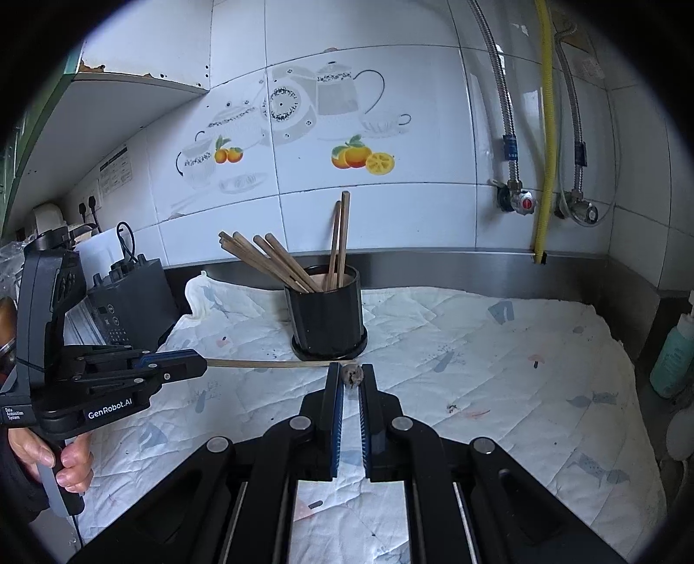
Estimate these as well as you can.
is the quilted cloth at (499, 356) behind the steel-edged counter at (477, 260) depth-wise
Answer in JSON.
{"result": false}
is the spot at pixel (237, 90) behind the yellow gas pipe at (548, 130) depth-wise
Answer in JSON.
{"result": true}
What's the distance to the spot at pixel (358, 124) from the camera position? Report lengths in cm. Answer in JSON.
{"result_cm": 35.4}
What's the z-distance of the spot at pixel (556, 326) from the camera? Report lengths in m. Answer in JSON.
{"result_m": 0.337}
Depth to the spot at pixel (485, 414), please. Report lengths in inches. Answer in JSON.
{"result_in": 9.7}
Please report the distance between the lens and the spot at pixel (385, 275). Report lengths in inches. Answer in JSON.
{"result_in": 17.1}
